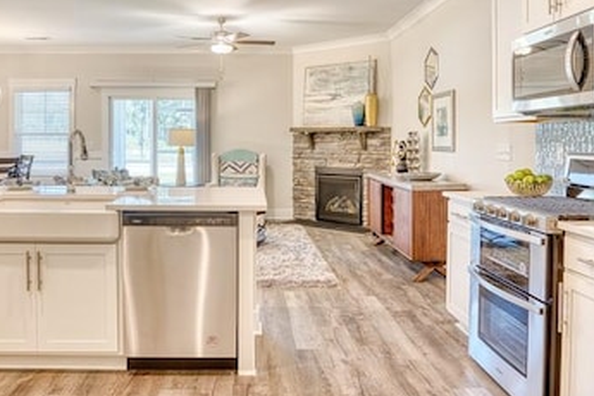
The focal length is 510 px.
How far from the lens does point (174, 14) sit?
550cm

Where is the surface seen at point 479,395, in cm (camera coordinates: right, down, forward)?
(89, 96, 269)

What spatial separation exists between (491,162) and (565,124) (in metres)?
1.05

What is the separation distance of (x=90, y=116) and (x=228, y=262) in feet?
19.0

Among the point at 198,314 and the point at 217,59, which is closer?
the point at 198,314

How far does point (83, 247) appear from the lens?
2689 mm

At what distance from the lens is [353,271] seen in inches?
198

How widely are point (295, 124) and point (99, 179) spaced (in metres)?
4.19

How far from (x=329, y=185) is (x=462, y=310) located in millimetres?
4020

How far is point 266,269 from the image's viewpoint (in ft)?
16.3

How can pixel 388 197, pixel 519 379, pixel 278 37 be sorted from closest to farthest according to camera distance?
pixel 519 379
pixel 388 197
pixel 278 37

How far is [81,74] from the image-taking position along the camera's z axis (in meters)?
7.53

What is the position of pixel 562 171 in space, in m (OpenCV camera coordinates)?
(1.57, -0.17, 3.15)

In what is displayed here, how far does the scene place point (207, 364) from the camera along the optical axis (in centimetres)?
287

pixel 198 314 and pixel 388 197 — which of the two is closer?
pixel 198 314

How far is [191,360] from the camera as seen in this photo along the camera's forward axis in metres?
2.86

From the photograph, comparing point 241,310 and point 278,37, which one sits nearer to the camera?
point 241,310

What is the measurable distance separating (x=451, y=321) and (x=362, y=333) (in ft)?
2.27

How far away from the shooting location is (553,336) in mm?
2327

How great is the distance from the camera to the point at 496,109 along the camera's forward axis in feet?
11.1

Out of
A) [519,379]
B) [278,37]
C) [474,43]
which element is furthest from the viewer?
[278,37]

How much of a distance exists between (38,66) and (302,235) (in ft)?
15.8

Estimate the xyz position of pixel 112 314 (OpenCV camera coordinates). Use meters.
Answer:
(-0.99, 0.61, 2.75)
